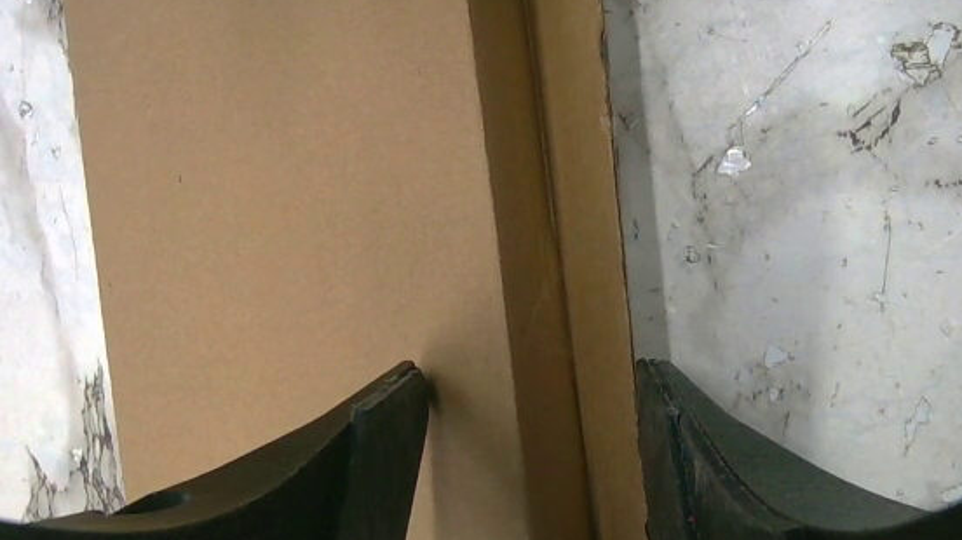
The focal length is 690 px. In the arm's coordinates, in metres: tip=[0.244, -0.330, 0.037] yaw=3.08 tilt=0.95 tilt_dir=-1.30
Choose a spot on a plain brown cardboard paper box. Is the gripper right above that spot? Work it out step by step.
Plain brown cardboard paper box: pixel (316, 89)
Where the gripper would land: (531, 376)
Error right in the picture ≈ -0.047 m
Error up in the picture ≈ 0.065 m
Picture right, in the arm's axes = (cos(yaw), sin(yaw)) = (cos(3.08), sin(3.08)) = (-0.998, 0.062)
Picture up, in the arm's axes = (-sin(yaw), cos(yaw)) = (-0.062, -0.998)
Move = error right × picture right + error up × picture up = -0.047 × (-0.998, 0.062) + 0.065 × (-0.062, -0.998) = (0.043, -0.068) m
New position = tip + move = (0.244, -0.330) + (0.043, -0.068) = (0.287, -0.398) m
Length of the move = √(0.043² + (-0.068)²) = 0.080 m
Lined up (within 0.02 m)? 0.080 ≥ 0.02, so no
